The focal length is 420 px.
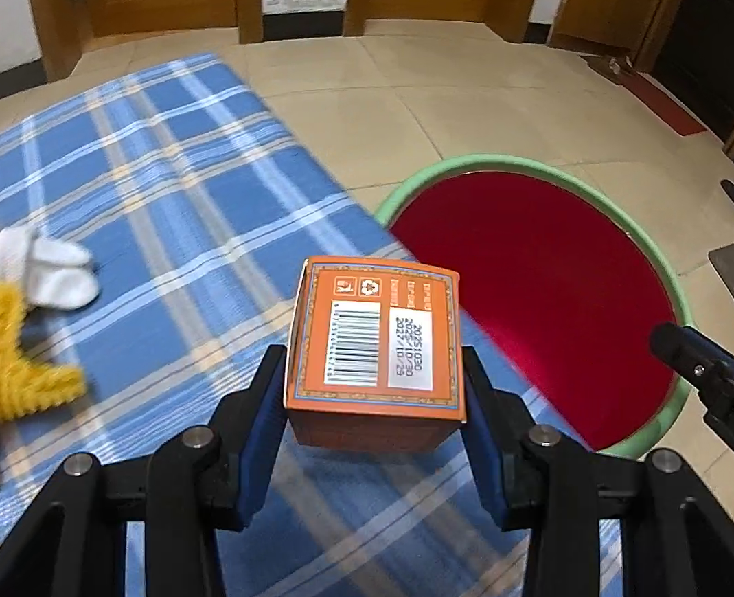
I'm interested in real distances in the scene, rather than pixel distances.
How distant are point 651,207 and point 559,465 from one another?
1488 millimetres

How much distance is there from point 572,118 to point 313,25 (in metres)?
1.149

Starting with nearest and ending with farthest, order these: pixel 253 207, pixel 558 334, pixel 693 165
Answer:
pixel 253 207 → pixel 558 334 → pixel 693 165

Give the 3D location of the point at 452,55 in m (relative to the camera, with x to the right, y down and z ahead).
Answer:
(0.373, -1.048, 1.600)

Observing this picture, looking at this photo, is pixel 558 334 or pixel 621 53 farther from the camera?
pixel 621 53

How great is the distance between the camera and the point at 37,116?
10.56 inches

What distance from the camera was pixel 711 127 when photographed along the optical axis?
171.4 centimetres

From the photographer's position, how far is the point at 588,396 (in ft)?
1.182

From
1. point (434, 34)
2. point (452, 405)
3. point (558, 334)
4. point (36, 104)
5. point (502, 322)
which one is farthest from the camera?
point (434, 34)

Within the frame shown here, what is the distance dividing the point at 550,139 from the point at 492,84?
0.381m

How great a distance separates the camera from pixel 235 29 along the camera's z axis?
1560 millimetres

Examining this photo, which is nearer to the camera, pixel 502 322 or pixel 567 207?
pixel 567 207

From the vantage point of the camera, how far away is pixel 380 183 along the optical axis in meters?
1.079

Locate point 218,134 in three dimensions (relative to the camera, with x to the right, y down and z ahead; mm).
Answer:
(-105, -112, 267)

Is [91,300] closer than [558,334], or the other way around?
[91,300]

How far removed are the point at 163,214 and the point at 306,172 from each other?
0.301 feet

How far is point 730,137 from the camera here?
5.043 feet

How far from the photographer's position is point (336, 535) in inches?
5.71

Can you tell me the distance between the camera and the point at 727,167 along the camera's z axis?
1499 mm

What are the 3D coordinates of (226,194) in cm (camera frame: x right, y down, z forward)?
(-8.4, -6.0, 23.6)

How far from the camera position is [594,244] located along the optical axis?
328mm

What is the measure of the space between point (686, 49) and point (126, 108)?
289.2 centimetres

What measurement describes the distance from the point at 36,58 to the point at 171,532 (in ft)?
6.592
